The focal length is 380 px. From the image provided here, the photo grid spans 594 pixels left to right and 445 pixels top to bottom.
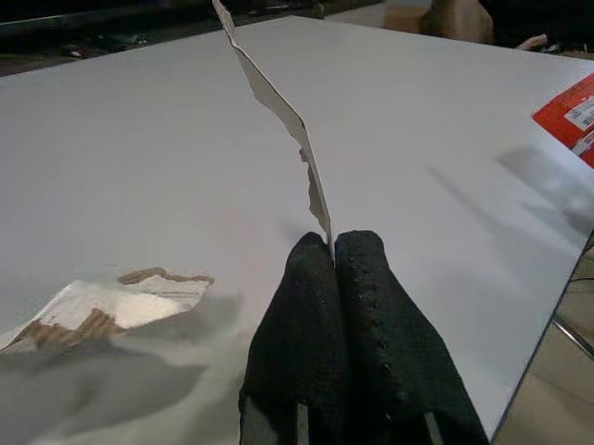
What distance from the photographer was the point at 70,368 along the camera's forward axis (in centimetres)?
17.3

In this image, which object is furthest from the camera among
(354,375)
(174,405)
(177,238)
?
(177,238)

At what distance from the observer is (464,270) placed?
8.89 inches

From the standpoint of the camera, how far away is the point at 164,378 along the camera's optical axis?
17.1 cm

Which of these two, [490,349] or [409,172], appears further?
[409,172]

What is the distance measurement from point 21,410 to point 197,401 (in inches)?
2.87

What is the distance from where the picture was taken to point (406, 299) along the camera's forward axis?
0.070 metres

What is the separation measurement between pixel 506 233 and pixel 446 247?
4.7 centimetres

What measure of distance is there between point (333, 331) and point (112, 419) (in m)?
0.141

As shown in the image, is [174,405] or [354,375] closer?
[354,375]

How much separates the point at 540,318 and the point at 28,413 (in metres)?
0.245

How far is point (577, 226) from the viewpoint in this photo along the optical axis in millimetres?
258

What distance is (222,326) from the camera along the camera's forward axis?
7.58 inches

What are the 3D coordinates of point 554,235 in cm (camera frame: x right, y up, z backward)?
(16.9, -0.8, -25.2)

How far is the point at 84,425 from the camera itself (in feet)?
0.507

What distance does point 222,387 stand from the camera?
16.7cm

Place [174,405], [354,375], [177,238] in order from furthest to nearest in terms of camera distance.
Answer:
[177,238], [174,405], [354,375]

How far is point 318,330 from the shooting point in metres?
0.062

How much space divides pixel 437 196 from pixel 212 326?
19.0 centimetres

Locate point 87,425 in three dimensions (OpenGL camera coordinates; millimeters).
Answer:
(-87, -83, -154)

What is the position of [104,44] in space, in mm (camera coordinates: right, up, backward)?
(-535, 490, -1024)

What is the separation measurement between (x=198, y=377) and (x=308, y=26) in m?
0.855

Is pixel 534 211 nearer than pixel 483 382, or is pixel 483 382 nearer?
pixel 483 382
